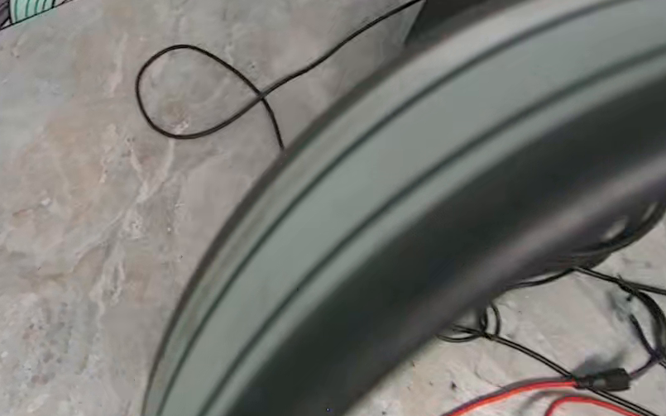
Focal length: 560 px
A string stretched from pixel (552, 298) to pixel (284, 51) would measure 284 mm.
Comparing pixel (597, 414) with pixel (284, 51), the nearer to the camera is pixel (597, 414).
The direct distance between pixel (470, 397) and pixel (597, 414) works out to 76 mm.
